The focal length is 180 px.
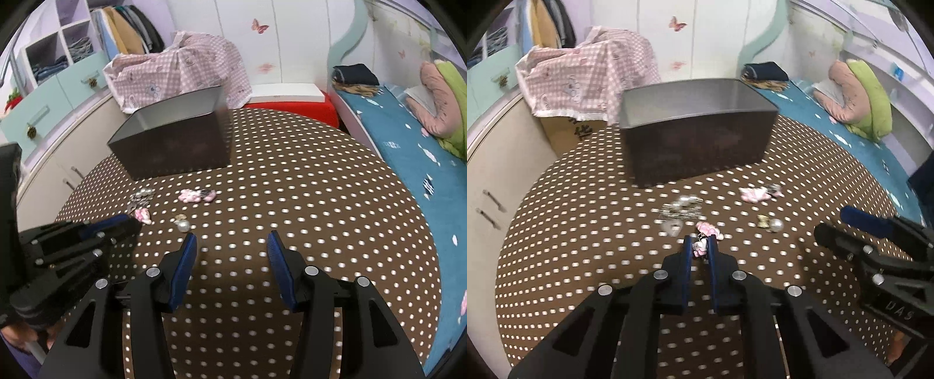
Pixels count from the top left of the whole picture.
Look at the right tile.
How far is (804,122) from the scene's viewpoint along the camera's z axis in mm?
852

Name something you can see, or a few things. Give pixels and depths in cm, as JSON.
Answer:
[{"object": "gold bow", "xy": [772, 223], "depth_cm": 14.1}, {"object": "brown polka-dot tablecloth", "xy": [584, 233], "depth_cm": 13.5}, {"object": "open dark tin box", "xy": [698, 151], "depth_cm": 15.4}, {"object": "heart tag", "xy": [672, 231], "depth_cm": 14.2}, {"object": "small pink-and-white charm", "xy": [701, 246], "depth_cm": 12.6}, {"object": "pink kitty clip", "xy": [756, 194], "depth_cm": 16.0}]

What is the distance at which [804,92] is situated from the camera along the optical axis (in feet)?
3.980

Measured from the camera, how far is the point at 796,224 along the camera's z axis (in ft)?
0.488

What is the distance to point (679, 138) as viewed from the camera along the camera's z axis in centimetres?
13.6

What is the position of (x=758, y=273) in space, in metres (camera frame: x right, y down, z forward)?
(0.042, 0.059, 0.123)

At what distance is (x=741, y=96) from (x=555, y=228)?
225 millimetres

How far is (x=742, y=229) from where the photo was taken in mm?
146

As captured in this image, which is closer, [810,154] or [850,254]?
[850,254]

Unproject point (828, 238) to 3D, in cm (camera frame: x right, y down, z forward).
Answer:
(9.4, 3.1, 10.7)

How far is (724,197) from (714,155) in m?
0.039

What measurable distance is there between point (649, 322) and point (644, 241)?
0.091m

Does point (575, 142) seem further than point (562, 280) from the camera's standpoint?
Yes

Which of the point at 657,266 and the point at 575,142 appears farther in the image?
the point at 575,142

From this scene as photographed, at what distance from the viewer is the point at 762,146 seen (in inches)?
6.88

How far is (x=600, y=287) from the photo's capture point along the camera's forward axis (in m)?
0.064

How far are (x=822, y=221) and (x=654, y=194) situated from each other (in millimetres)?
168

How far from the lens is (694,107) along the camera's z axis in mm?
131
